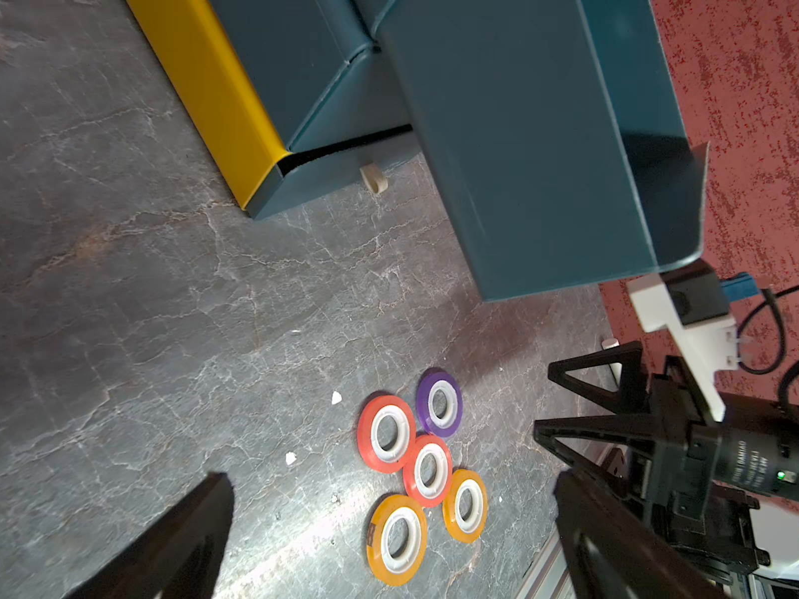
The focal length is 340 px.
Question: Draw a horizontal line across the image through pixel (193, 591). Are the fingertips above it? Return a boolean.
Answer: True

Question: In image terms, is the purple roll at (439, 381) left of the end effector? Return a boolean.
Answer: False

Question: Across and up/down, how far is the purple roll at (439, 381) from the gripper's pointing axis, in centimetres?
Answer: 4.3 right and 12.1 down

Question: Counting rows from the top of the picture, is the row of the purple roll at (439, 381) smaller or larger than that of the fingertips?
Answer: Smaller

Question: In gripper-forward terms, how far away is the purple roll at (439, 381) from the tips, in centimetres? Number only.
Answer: 18.7

